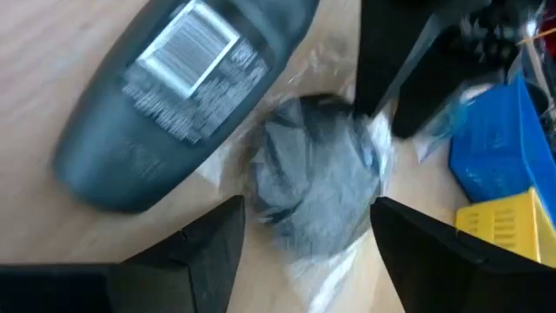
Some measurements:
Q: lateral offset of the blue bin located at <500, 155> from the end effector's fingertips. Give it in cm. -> right: 16cm
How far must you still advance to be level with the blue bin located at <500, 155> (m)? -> about 0.11m
